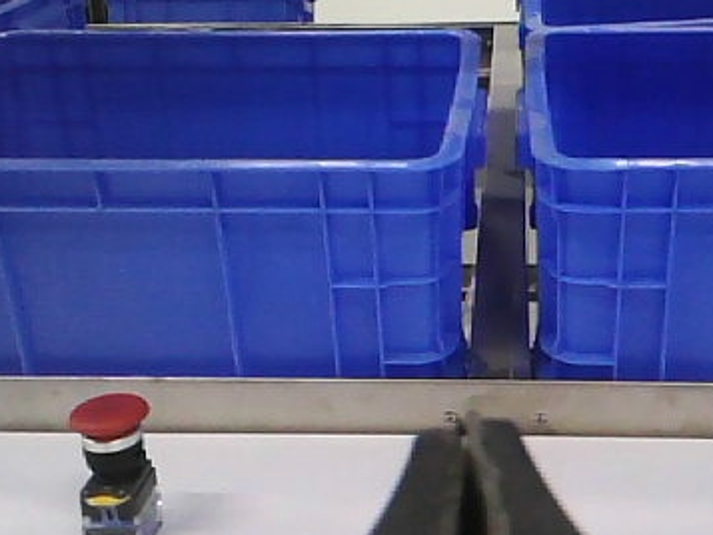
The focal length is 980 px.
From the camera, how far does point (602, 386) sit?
59.2 cm

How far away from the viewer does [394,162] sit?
0.557 meters

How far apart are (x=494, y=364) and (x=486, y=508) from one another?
535 mm

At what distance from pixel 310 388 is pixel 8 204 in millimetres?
210

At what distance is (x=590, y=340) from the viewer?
23.35 inches

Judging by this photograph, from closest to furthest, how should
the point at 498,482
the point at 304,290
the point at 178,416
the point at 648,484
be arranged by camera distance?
the point at 498,482 → the point at 648,484 → the point at 304,290 → the point at 178,416

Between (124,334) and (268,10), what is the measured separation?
1.666 meters

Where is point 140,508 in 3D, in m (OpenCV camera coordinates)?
(-0.107, 0.121, 0.516)

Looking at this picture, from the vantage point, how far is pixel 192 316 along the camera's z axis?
0.627 metres

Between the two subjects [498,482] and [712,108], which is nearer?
[498,482]

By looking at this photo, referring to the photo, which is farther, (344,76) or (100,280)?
(344,76)

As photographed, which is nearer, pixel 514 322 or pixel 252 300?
pixel 252 300

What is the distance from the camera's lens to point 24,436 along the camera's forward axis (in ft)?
2.143

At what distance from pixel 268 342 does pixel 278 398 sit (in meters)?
0.036

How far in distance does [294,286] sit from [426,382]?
10.0 centimetres

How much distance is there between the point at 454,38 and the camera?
818 millimetres

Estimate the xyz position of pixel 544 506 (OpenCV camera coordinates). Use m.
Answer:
(0.018, 0.022, 0.092)

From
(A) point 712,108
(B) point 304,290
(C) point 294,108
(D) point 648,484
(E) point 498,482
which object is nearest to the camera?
(E) point 498,482

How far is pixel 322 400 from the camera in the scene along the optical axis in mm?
626

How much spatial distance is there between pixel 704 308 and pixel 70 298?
0.387 meters

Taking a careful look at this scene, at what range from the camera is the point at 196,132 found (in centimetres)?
89.0

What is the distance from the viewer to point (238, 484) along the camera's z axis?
22.83 inches

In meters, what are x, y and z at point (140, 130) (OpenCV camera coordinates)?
(-0.191, -0.122, 0.897)
